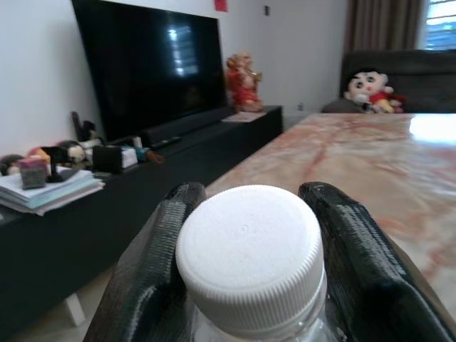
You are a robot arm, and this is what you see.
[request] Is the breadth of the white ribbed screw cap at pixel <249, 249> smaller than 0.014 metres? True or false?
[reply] False.
